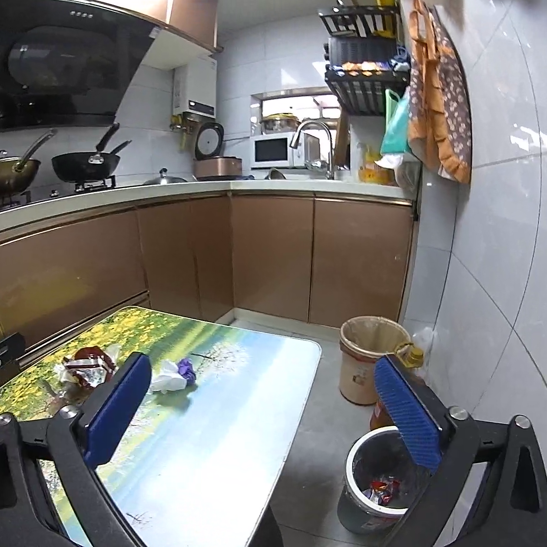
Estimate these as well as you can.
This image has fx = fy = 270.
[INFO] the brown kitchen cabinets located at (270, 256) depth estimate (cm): 134.4
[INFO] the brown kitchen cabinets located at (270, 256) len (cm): 62.0
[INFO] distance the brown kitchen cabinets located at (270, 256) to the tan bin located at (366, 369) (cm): 73.1
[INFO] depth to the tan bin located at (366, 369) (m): 0.838
